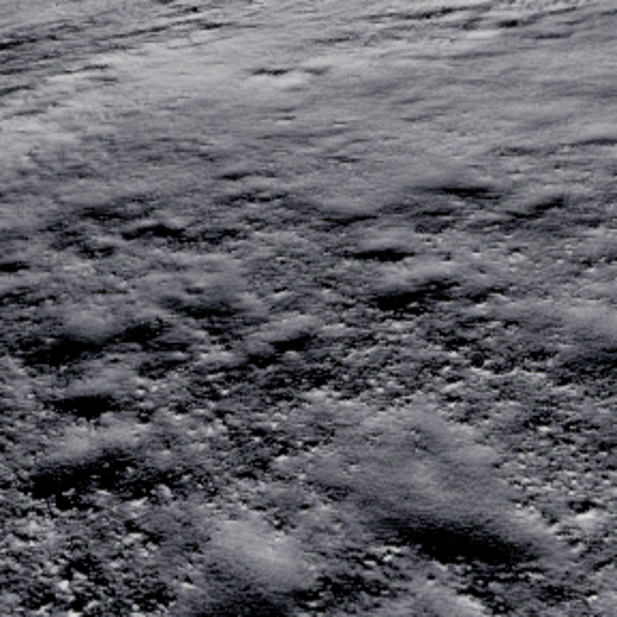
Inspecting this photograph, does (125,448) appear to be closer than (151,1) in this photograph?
Yes

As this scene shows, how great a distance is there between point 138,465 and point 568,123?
28.5ft

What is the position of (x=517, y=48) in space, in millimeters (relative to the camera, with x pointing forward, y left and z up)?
(15054, -4560, 5765)

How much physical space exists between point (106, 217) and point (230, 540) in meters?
7.10

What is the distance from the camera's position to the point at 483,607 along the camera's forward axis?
5.29 meters

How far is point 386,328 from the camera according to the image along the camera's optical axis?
787 centimetres

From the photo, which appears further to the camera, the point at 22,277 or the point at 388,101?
the point at 388,101

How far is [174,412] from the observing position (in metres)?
7.23

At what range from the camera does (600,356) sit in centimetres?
707

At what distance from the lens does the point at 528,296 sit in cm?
797

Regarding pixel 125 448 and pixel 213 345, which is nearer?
pixel 125 448

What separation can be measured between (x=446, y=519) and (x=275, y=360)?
2.50 metres

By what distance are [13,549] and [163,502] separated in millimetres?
1309

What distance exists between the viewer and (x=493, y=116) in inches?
480

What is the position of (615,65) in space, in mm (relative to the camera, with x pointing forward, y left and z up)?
(13077, -5665, 4595)

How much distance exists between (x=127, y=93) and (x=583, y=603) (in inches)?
649

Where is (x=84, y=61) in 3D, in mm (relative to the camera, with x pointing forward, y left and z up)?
(22411, 7939, 8739)

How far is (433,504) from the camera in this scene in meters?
5.99

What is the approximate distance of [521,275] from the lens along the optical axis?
8310mm

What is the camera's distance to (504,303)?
313 inches

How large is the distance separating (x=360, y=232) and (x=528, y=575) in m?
5.15

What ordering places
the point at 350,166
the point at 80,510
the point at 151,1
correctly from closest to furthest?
the point at 80,510 < the point at 350,166 < the point at 151,1

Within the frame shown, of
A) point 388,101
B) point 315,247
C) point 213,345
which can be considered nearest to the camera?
point 213,345
